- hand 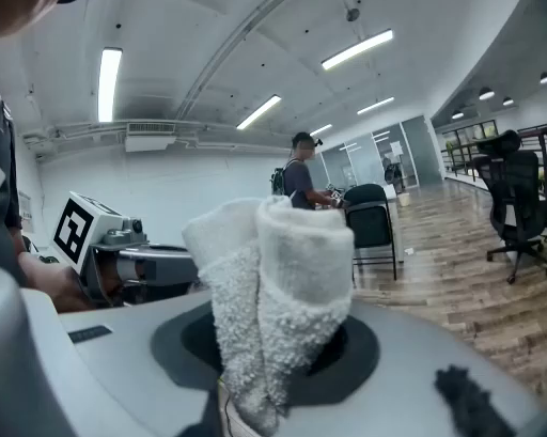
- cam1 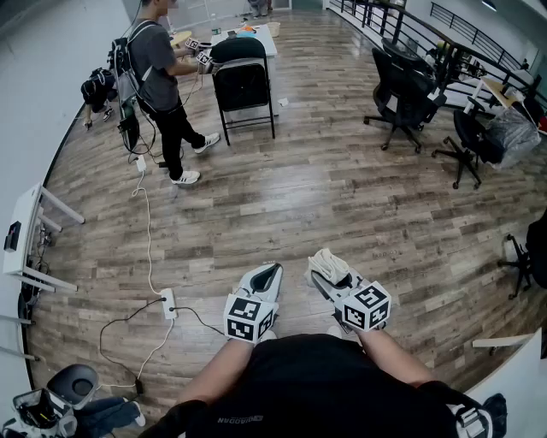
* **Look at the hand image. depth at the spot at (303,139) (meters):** 1.40
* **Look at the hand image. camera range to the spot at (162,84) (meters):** 1.82
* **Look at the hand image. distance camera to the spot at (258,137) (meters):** 4.83
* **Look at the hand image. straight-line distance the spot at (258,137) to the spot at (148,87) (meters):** 3.51
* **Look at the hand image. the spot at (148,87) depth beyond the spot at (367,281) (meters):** 0.24
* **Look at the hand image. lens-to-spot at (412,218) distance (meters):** 2.43
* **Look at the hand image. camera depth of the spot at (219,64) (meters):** 1.85
